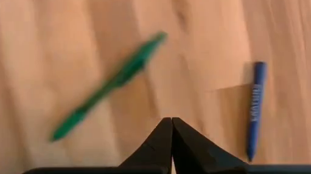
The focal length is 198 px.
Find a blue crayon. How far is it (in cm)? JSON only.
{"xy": [255, 108], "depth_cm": 16.5}
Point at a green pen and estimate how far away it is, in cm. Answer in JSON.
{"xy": [108, 87], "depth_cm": 17.5}
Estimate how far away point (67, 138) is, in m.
0.18
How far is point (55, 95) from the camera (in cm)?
18.1
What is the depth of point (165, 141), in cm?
7.5
